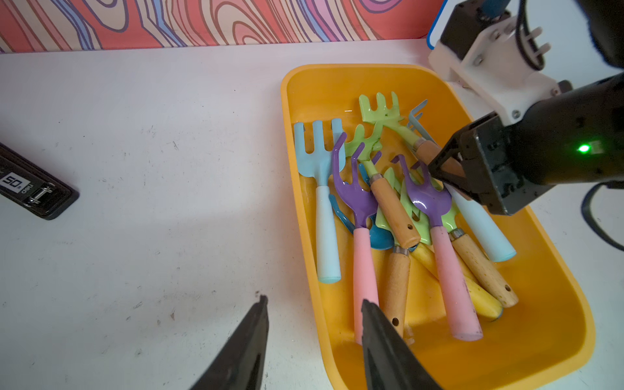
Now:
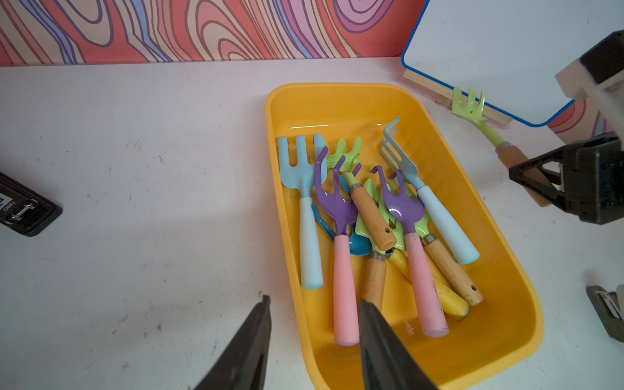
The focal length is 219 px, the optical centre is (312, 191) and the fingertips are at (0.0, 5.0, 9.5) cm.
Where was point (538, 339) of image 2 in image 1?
[589, 350]
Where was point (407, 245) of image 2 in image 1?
[433, 240]
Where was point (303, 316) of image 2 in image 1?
[321, 311]
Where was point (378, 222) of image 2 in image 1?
[398, 215]
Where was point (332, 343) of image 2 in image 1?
[350, 341]
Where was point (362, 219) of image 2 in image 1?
[382, 211]
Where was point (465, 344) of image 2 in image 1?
[502, 351]
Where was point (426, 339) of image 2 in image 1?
[457, 343]
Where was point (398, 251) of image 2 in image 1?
[423, 245]
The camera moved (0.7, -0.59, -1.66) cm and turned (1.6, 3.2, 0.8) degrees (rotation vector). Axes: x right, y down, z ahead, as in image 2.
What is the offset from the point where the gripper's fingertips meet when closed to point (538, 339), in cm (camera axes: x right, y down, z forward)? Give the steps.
Same point in image 1: (589, 350)
Lens distortion: small
Corrected for the turn = (589, 350) rotated by (-1.6, -3.2, -0.8) degrees = (566, 345)
Shift in x = 566 - 538 = 28 px
Pixels from centre = 566 - 312 = 254 px
Depth = (focal length * move right - pixels from centre * move ahead) / shift = (219 * 0.7 - 254 * (-1.66)) / 28 = (153.3 - (-421.64)) / 28 = 574.94 / 28 = 20.5 cm
Right of the camera ~ 21.3 cm
Down from the camera ~ 13.0 cm
Offset = (right, down, depth) - fingertips = (21.3, 13.0, 20.5) - (0.0, 5.0, 9.5) = (21.3, 8.0, 11.0) cm
Between the fingers? no
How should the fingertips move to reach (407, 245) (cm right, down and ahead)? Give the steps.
Same point in image 1: (433, 240)
Lens distortion: small
Corrected for the turn = (433, 240) rotated by (-1.6, -3.2, -0.8) degrees = (419, 243)
Shift in x = 419 - 407 = 12 px
Pixels from centre = 419 - 312 = 107 px
Depth = (focal length * move right - pixels from centre * move ahead) / shift = (219 * 0.7 - 107 * (-1.66)) / 12 = (153.3 - (-177.62)) / 12 = 330.92 / 12 = 27.6 cm
Right of the camera ~ 12.0 cm
Down from the camera ~ 6.4 cm
Offset = (right, down, depth) - fingertips = (12.0, 6.4, 27.6) - (0.0, 5.0, 9.5) = (12.0, 1.4, 18.1) cm
Between the fingers? no
